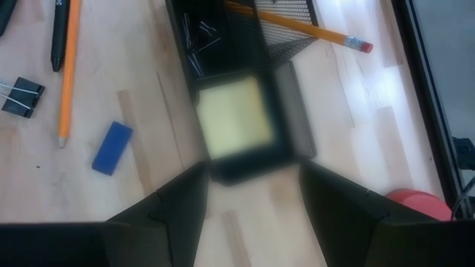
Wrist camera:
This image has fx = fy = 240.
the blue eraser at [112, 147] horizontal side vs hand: left
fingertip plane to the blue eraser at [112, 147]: 0.117m
